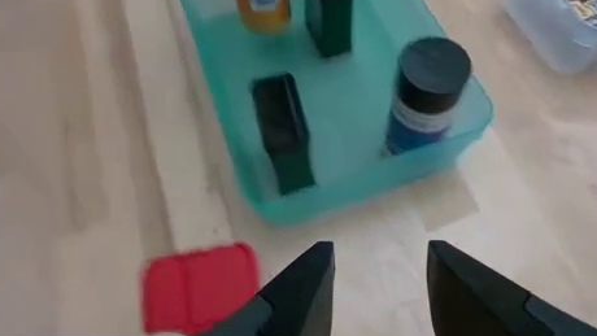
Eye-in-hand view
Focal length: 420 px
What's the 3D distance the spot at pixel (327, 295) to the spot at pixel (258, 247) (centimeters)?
Roughly 24.7 cm.
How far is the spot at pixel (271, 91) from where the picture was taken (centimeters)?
Roughly 28.9 cm.
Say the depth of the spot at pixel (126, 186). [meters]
Roughly 0.361 m.
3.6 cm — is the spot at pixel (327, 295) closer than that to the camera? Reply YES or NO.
NO.
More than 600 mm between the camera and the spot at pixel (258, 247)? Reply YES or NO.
NO.
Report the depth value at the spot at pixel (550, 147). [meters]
Roughly 0.339 m.
